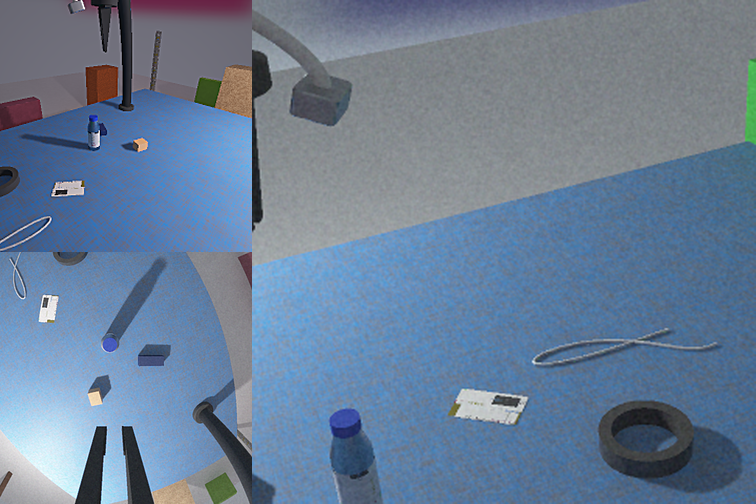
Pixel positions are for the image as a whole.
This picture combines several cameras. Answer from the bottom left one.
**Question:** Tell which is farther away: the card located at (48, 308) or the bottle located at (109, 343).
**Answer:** card

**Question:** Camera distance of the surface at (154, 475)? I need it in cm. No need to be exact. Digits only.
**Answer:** 65

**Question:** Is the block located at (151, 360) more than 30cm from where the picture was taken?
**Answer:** yes

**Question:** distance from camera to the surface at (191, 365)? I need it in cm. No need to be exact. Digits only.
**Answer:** 48

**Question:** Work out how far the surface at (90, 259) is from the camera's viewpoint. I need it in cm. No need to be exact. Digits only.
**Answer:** 35

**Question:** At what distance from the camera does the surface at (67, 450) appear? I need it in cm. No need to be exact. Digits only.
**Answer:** 55

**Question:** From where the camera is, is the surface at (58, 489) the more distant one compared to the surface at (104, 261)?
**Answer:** yes

